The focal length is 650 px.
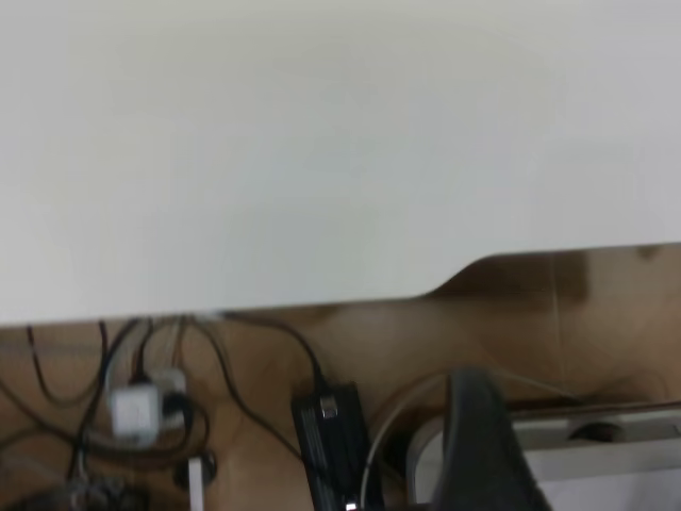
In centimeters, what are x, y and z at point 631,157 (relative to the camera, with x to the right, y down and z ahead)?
(19.4, -7.3, 45.0)

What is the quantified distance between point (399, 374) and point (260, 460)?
0.152 metres

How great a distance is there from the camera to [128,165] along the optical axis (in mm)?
436

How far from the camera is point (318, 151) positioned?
1.450 feet

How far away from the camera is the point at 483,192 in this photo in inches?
17.52

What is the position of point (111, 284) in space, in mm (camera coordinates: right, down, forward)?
(-156, 14, 432)

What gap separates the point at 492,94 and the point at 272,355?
0.313m

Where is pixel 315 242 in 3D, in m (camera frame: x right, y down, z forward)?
(-0.022, -0.014, 0.439)

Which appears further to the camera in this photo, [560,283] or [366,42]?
[560,283]

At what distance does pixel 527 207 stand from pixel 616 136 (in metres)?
0.078

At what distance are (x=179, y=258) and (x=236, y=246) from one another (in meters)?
0.039

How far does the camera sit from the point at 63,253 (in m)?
0.431

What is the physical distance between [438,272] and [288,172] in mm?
122

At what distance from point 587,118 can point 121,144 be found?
0.315 m

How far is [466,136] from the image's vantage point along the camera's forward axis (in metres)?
0.446

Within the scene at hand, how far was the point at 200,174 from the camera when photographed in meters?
0.438

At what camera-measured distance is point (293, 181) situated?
1.444 ft

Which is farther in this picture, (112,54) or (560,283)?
(560,283)

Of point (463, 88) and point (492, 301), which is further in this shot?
point (492, 301)

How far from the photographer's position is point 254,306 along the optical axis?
1.427 feet

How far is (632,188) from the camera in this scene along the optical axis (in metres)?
0.449
